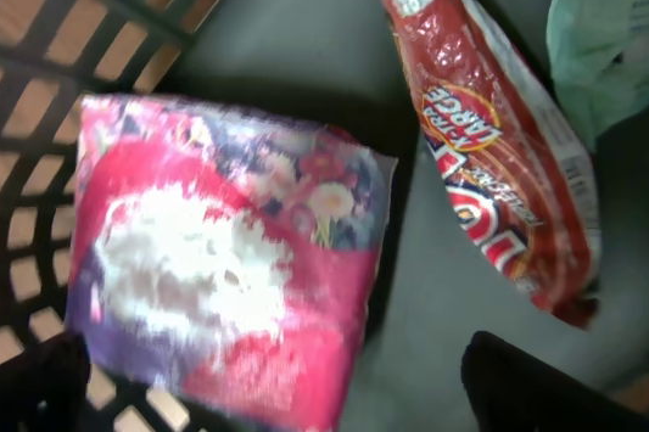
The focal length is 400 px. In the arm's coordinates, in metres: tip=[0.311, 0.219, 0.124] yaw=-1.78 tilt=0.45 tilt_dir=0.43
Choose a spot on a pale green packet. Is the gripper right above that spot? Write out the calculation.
Pale green packet: pixel (604, 24)
Where the gripper would land: (308, 297)
Error right in the picture ≈ 0.098 m
Error up in the picture ≈ 0.097 m
Picture right, in the arm's axes = (cos(yaw), sin(yaw)) = (cos(-1.78), sin(-1.78)) = (-0.208, -0.978)
Picture up, in the arm's axes = (-sin(yaw), cos(yaw)) = (0.978, -0.208)
Move = error right * picture right + error up * picture up = 0.098 * (-0.208, -0.978) + 0.097 * (0.978, -0.208) = (0.074, -0.116) m
Goal = tip + move = (0.311, 0.219) + (0.074, -0.116) = (0.385, 0.103) m
Distance to move = sqrt(0.074^2 + (-0.116)^2) = 0.138 m
Lined up (within 0.02 m)? 0.138 >= 0.02, so no
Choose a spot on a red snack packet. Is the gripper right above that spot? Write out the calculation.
Red snack packet: pixel (509, 152)
Where the gripper would land: (308, 297)
Error right in the picture ≈ 0.069 m
Error up in the picture ≈ 0.052 m
Picture right, in the arm's axes = (cos(yaw), sin(yaw)) = (cos(-1.78), sin(-1.78)) = (-0.208, -0.978)
Picture up, in the arm's axes = (-sin(yaw), cos(yaw)) = (0.978, -0.208)
Move = error right * picture right + error up * picture up = 0.069 * (-0.208, -0.978) + 0.052 * (0.978, -0.208) = (0.037, -0.078) m
Goal = tip + move = (0.311, 0.219) + (0.037, -0.078) = (0.348, 0.141) m
Distance to move = sqrt(0.037^2 + (-0.078)^2) = 0.086 m
Lined up (within 0.02 m)? 0.086 >= 0.02, so no
